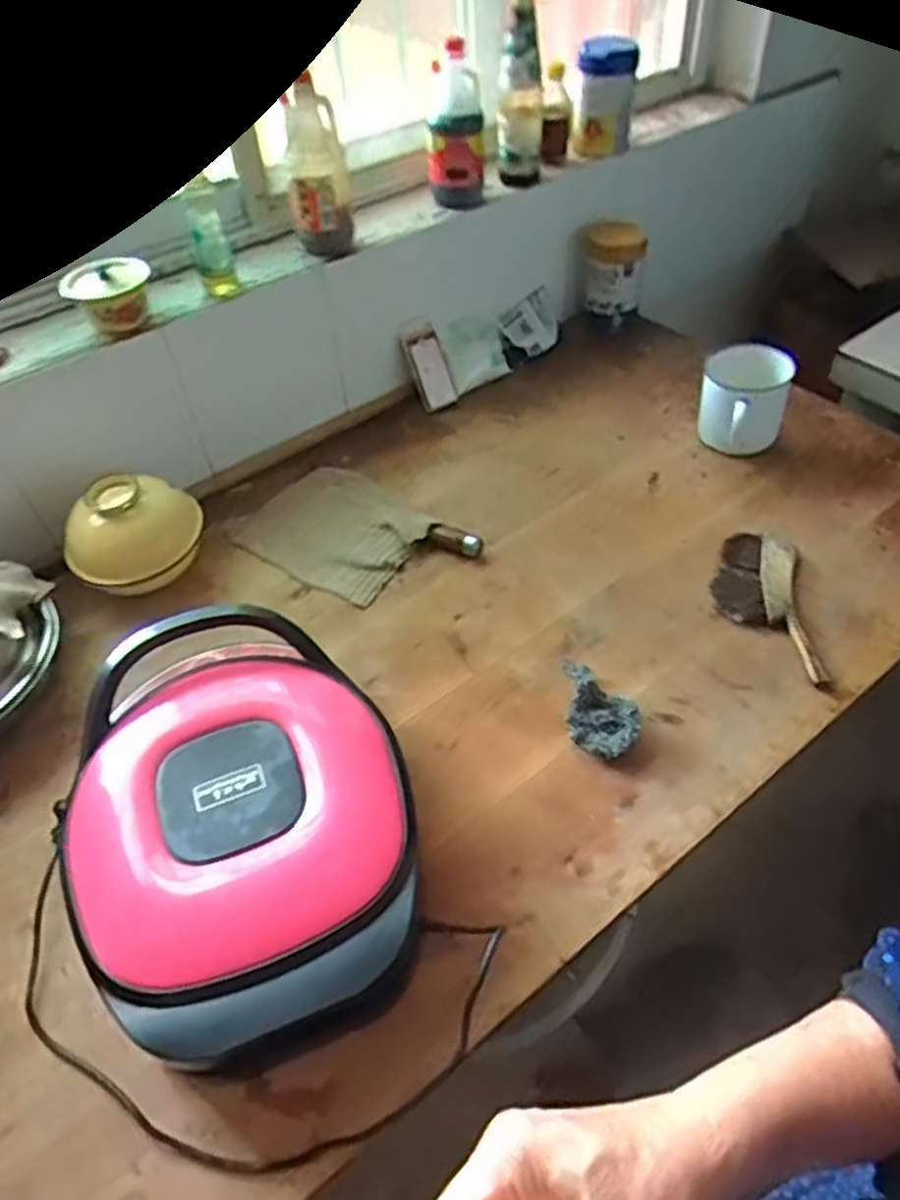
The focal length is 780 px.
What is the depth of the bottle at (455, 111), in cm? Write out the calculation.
Opposite edges: (452, 34), (458, 209)
Real size ≈ 28.2 cm
Size in the image = √((458 - 452)² + (209 - 34)²) = 175 px
Depth = focal length · real size / size in the image = 780 · 28.2 / 175 = 125.7 cm
